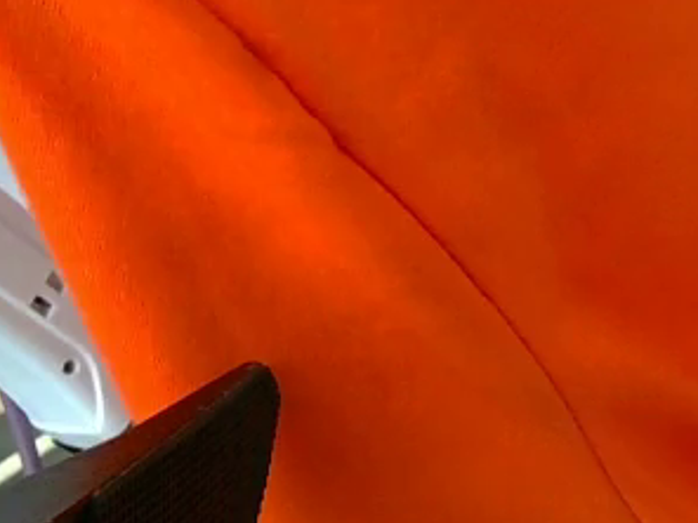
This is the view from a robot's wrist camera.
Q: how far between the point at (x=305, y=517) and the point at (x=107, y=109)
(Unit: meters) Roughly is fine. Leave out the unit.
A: 0.08
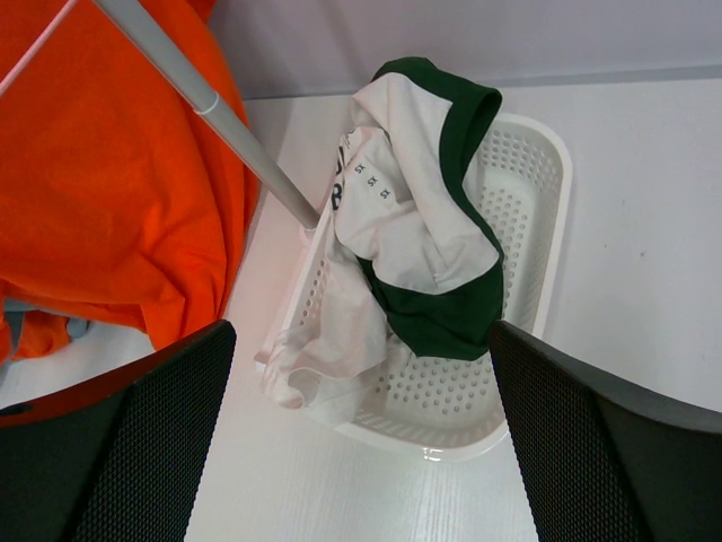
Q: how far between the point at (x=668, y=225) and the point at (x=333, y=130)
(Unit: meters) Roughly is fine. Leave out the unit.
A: 0.44
